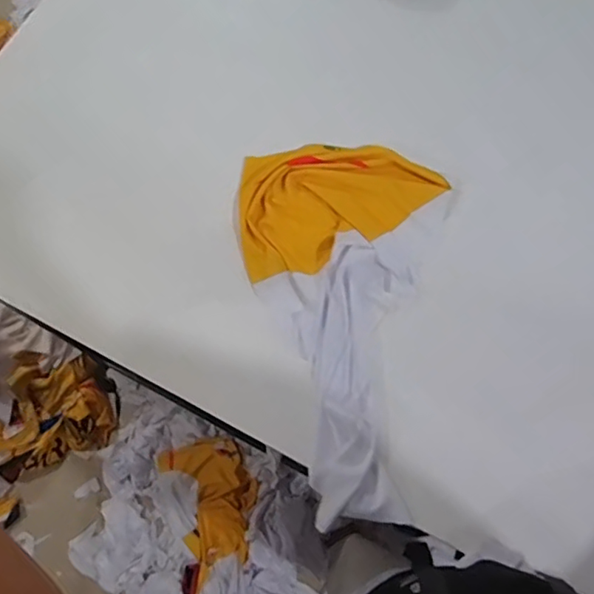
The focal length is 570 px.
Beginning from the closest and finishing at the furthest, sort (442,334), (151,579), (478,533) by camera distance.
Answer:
(478,533) → (442,334) → (151,579)

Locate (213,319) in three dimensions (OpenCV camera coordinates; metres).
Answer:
(-0.106, 0.029, 0.723)

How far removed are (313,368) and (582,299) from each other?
0.357 meters

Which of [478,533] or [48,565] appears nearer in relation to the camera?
[478,533]

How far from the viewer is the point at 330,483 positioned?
654 millimetres

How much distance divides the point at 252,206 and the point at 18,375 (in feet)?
3.187

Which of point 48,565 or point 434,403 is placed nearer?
point 434,403

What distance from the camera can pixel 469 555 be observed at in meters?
0.623

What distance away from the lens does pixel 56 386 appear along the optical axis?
58.02 inches

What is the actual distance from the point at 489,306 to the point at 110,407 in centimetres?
112.7

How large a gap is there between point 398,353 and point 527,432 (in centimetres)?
17.7

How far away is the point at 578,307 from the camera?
72.7 centimetres

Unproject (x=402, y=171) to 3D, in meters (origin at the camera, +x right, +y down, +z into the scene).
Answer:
(0.141, -0.169, 0.767)

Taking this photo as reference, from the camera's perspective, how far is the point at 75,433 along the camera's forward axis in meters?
1.519

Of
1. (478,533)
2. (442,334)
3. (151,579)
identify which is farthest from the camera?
(151,579)

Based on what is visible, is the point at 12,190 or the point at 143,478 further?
the point at 143,478

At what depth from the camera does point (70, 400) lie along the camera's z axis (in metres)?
1.490

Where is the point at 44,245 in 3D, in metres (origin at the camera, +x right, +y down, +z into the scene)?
(-0.336, -0.068, 0.757)

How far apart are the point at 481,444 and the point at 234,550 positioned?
0.917 meters

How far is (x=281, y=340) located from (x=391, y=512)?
238mm

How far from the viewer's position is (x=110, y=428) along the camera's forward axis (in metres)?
1.528

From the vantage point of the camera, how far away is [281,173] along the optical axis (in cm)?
76.9

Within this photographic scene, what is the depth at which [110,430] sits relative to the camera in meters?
1.539
